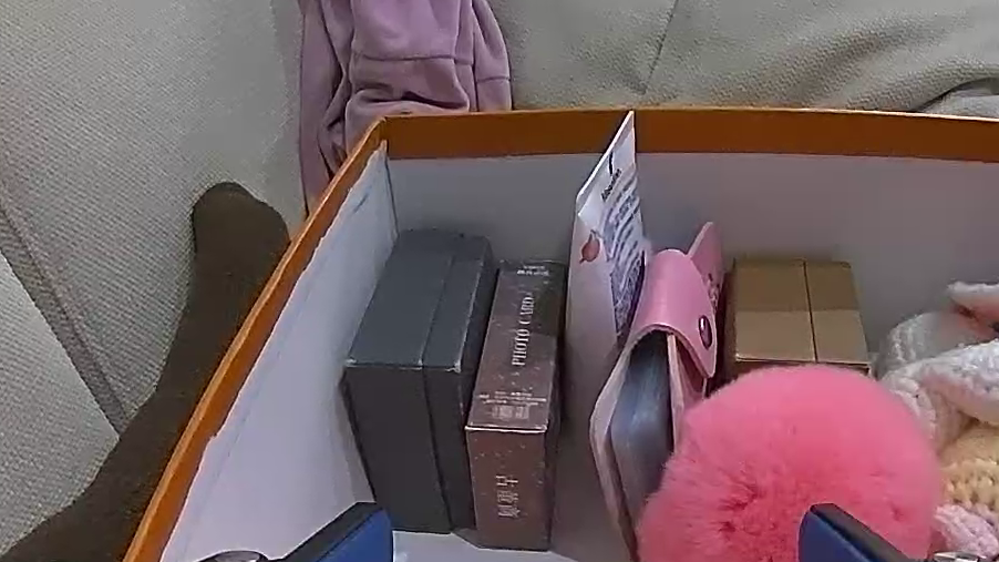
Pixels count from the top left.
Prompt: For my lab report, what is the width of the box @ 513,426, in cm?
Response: 2.5cm.

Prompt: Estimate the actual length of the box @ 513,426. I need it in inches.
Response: 3.7in.

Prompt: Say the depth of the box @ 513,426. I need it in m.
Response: 0.233m.

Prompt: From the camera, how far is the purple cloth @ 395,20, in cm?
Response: 40.8cm.

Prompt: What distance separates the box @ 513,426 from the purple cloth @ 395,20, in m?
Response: 0.273m.

